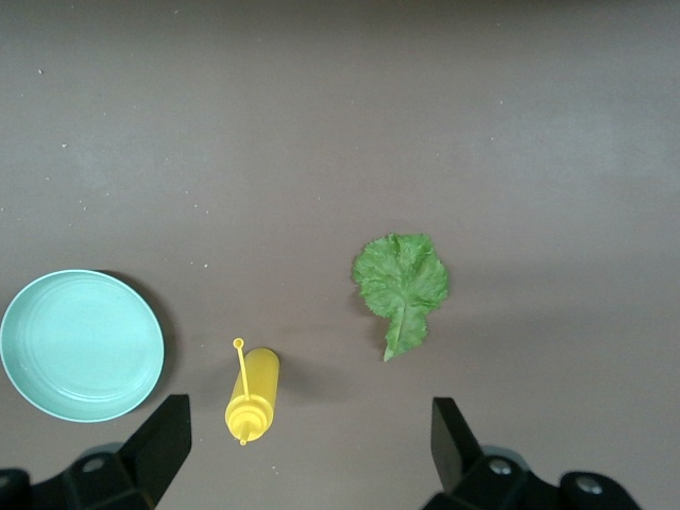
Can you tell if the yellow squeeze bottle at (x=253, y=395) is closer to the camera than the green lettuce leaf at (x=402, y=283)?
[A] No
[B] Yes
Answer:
B
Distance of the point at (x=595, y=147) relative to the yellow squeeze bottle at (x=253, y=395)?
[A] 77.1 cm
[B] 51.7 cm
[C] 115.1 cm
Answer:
B
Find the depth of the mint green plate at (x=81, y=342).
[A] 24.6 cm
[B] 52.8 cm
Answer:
B
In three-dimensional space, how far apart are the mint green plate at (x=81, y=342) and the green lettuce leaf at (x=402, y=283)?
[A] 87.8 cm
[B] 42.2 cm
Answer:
B
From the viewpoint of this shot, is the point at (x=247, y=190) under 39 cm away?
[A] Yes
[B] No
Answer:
B
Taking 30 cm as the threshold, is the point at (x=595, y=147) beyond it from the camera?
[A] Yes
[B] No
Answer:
A
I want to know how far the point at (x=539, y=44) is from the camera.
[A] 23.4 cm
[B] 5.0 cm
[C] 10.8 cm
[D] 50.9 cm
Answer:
D
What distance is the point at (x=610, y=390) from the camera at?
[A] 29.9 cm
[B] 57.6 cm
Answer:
B
